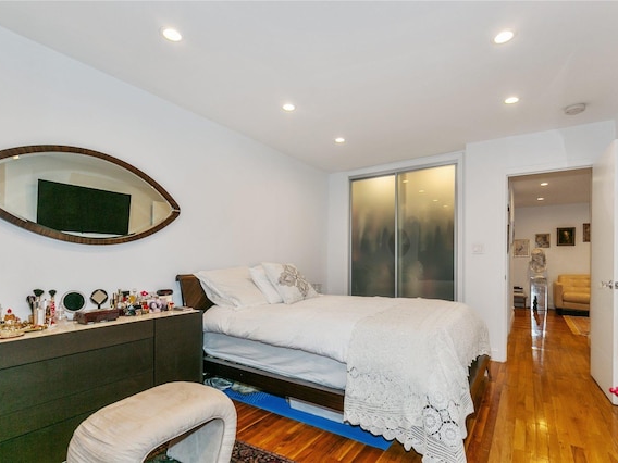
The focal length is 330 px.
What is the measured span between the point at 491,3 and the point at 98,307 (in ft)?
10.1

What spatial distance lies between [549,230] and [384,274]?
5.51m

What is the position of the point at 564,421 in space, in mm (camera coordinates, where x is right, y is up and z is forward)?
(1793, -1333, 2294)

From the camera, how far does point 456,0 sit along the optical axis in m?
1.70

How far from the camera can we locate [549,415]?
2371mm

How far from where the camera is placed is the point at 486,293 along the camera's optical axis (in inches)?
146

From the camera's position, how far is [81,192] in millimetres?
2369

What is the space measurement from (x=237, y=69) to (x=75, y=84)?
3.71 feet

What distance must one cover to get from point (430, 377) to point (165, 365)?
1.76 metres

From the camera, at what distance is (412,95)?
2.70 metres

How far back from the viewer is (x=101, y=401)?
1964 millimetres

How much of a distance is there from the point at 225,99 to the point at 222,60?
602 mm

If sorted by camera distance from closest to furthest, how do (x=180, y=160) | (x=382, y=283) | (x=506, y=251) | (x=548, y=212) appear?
(x=180, y=160) → (x=506, y=251) → (x=382, y=283) → (x=548, y=212)

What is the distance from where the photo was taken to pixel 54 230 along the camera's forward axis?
220cm

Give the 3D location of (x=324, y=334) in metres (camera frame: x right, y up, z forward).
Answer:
(0.11, -0.68, 2.20)

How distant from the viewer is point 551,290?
7578 mm

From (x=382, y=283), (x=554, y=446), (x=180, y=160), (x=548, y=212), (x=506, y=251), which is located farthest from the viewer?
(x=548, y=212)

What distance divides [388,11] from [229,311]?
7.84 feet

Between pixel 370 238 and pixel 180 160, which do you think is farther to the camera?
pixel 370 238

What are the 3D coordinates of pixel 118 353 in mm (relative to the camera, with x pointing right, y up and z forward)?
(-1174, -753, 2057)

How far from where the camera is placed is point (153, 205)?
279 cm

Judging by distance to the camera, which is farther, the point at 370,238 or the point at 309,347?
the point at 370,238

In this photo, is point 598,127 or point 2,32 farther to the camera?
point 598,127
